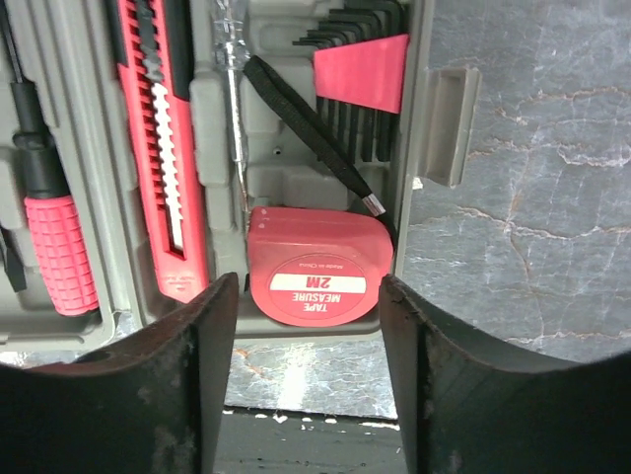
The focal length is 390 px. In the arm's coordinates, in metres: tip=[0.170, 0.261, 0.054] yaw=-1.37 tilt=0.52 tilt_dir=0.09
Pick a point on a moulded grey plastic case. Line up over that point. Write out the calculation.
Moulded grey plastic case: pixel (62, 35)
Where the gripper would land: (307, 274)
Offset right in the image ≈ -0.081 m
Offset up in the image ≈ 0.089 m
Image right, in the arm's axes = (cos(yaw), sin(yaw)) = (cos(-1.37), sin(-1.37)) = (0.199, -0.980)
Image up, in the arm's axes = (-sin(yaw), cos(yaw)) = (0.980, 0.199)
Move = offset right × image right + offset up × image up = -0.081 × (0.199, -0.980) + 0.089 × (0.980, 0.199) = (0.071, 0.097) m
Target = tip + move = (0.170, 0.261) + (0.071, 0.097) = (0.241, 0.358) m
Distance to move = √(0.071² + 0.097²) = 0.120 m
Lined up to begin with (within 0.02 m)? 0.120 ≥ 0.02, so no
